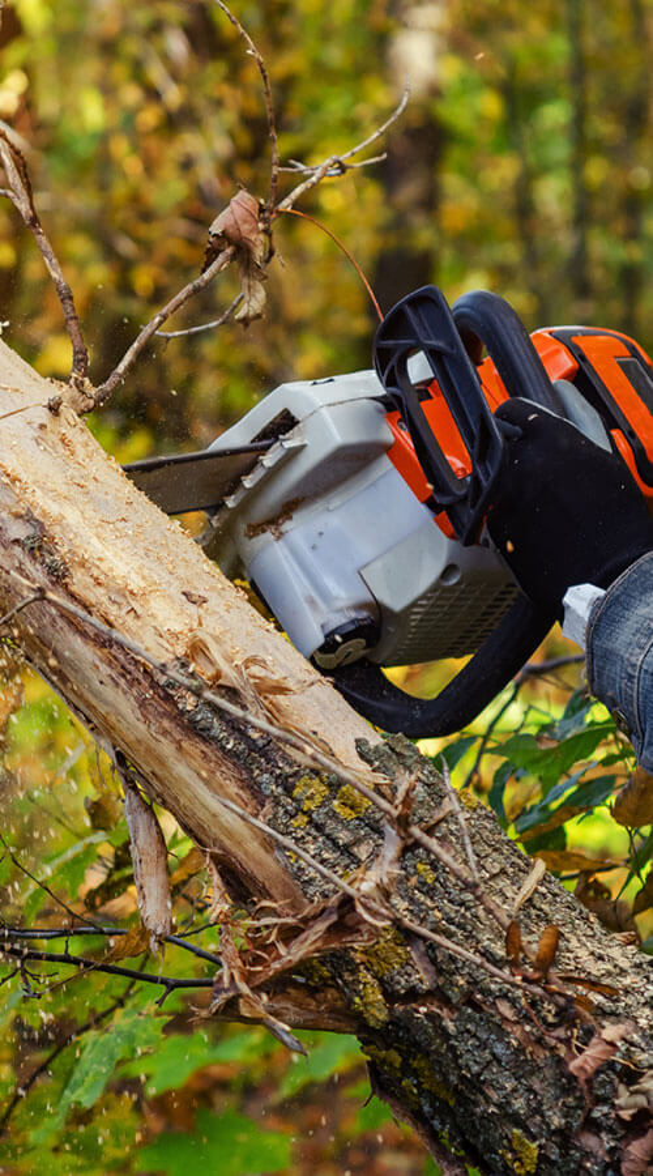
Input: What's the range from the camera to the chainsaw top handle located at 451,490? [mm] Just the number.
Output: 809
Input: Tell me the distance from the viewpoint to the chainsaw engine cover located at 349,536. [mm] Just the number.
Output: 855
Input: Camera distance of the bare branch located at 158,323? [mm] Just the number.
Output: 841
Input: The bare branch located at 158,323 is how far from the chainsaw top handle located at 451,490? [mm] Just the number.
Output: 193
